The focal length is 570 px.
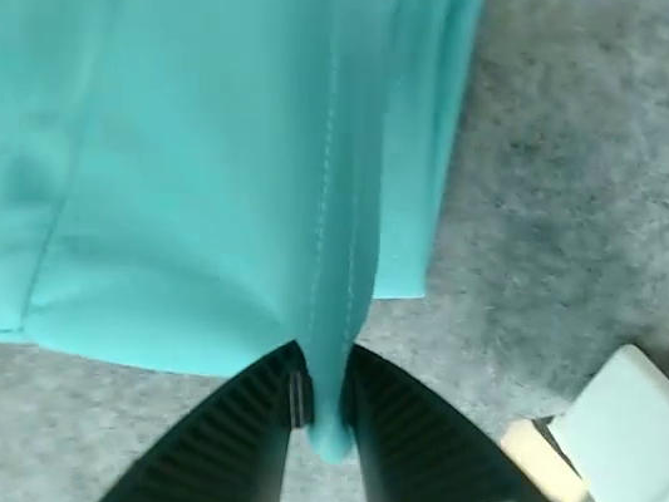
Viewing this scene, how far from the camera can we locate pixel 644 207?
17.8cm

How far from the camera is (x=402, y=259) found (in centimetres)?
17.1

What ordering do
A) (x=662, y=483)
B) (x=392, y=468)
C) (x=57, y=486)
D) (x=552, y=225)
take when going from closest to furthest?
(x=392, y=468) < (x=662, y=483) < (x=552, y=225) < (x=57, y=486)

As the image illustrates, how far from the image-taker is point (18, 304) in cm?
17.0

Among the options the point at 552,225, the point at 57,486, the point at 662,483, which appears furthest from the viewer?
the point at 57,486

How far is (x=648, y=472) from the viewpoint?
15.0cm

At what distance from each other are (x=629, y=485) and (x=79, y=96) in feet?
0.597

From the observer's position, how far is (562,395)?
209 millimetres

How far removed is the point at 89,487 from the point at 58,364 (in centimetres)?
5.7

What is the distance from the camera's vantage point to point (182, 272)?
167 millimetres

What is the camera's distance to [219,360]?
17.3cm

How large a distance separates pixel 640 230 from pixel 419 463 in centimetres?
13.0

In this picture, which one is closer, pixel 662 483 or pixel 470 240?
pixel 662 483

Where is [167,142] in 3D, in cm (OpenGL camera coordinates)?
(-4.5, 2.9, -15.5)

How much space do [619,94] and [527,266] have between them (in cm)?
6.0

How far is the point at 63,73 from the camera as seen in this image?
0.495ft

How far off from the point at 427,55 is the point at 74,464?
0.190 metres

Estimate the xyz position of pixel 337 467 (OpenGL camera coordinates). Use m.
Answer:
(0.001, -0.085, -0.223)

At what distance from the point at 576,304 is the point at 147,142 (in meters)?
0.147

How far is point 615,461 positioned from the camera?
163mm

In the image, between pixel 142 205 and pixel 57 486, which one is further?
pixel 57 486

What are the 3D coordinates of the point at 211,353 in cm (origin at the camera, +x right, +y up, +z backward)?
(-3.7, -3.1, -17.2)
